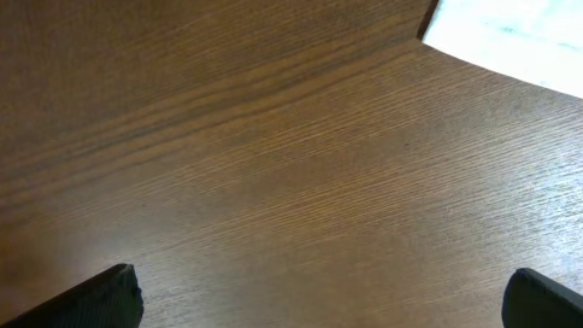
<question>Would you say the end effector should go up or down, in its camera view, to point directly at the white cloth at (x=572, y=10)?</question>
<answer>up</answer>
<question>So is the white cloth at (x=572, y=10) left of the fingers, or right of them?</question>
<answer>right</answer>
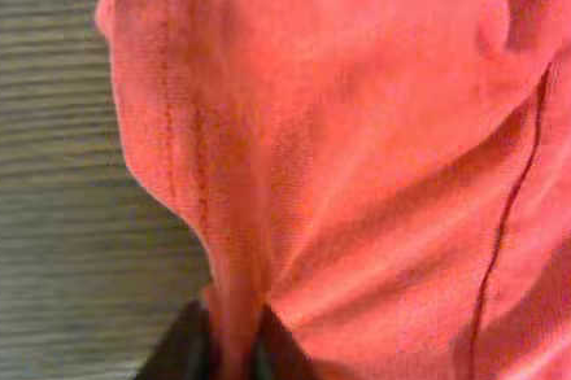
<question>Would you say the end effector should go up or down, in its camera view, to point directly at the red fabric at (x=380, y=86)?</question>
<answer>up</answer>
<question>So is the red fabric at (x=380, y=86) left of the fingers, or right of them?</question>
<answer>right</answer>
